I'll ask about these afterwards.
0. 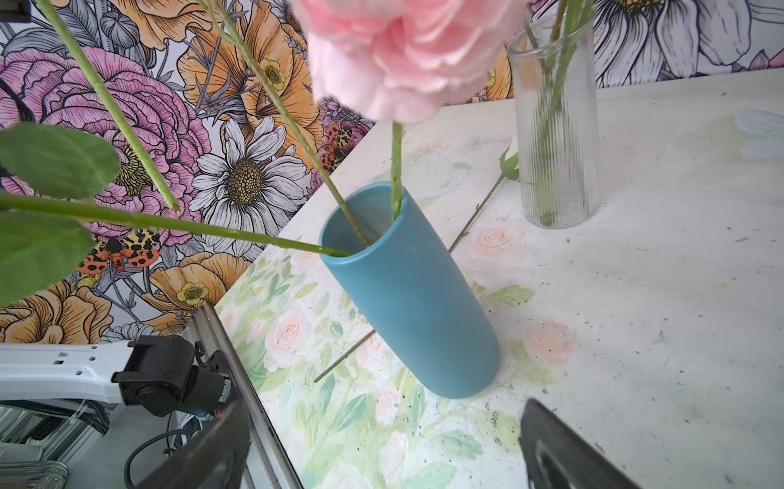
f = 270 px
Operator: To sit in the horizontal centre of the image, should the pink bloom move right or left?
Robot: Right.
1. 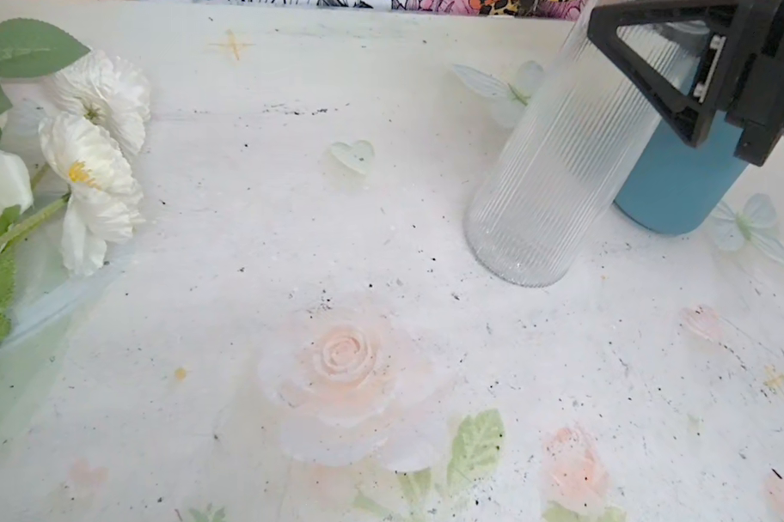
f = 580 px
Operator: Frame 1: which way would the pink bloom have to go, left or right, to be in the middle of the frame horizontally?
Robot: Left.
